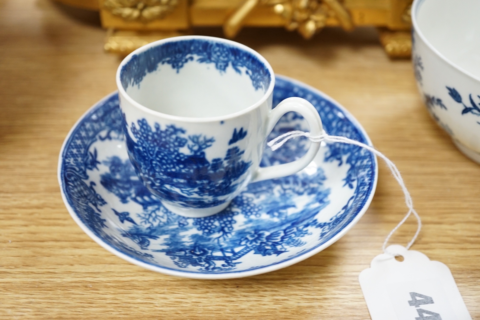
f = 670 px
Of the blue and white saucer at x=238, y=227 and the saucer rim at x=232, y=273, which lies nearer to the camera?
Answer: The saucer rim
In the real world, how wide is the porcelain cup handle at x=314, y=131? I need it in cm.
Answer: 2.1 cm
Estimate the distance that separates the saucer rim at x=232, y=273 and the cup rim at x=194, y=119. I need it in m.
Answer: 0.056 m
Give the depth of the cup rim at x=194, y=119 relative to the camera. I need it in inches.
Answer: 9.3 in
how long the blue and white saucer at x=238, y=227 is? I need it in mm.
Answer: 128 mm
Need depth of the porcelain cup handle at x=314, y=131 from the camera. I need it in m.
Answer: 0.259 m
